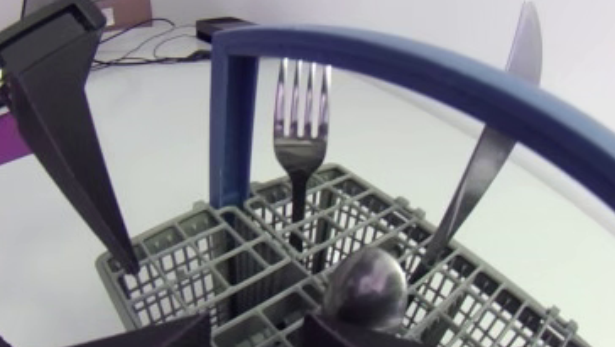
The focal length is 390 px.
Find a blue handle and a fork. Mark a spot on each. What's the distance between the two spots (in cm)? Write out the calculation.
Blue handle: pixel (230, 139), depth ≈ 16.4 cm
Fork: pixel (301, 104), depth ≈ 15.6 cm
Gap across the image ≈ 3.3 cm
Depth gap = 16.4 - 15.6 = 0.8 cm
Total distance = √(gap across the image² + depth gap²) = √(3.3² + 0.8²) = 3.4 cm
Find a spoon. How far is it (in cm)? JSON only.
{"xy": [365, 290], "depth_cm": 9.9}
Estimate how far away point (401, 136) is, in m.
0.53
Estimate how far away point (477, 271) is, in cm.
15.4
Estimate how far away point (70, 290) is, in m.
0.30
